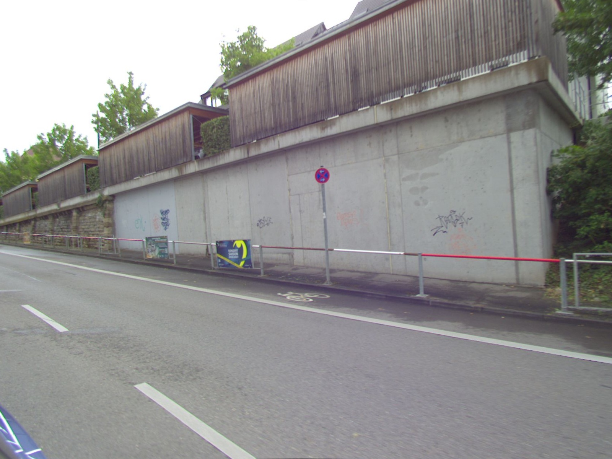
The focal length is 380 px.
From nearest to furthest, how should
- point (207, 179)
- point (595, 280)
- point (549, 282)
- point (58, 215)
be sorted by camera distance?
point (595, 280) < point (549, 282) < point (207, 179) < point (58, 215)

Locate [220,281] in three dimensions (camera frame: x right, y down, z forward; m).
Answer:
(-2.59, 1.53, 11.54)

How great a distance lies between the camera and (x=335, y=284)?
9787 mm

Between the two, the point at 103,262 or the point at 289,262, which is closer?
the point at 289,262

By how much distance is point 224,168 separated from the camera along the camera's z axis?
597 inches

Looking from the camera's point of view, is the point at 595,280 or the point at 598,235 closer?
the point at 595,280

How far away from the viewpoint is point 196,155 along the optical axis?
16.7 meters

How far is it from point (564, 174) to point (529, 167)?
28.7 inches

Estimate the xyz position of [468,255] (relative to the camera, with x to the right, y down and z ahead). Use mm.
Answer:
(3897, 613, 9158)

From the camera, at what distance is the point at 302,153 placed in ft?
40.5

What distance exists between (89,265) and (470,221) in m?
15.5

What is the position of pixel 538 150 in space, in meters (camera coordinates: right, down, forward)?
(5.77, -1.90, 9.47)

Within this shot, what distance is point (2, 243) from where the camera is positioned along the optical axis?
115ft

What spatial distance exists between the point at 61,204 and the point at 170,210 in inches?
595

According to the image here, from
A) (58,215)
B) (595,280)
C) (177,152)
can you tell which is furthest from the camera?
(58,215)

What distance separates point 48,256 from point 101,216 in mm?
3584

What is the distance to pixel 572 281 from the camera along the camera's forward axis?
770 cm

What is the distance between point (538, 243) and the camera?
968cm

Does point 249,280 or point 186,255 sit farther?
point 186,255

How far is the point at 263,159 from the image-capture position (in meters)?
13.6

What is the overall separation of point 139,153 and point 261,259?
1033 centimetres

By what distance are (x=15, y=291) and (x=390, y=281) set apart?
9.42 m

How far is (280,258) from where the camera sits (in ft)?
43.8
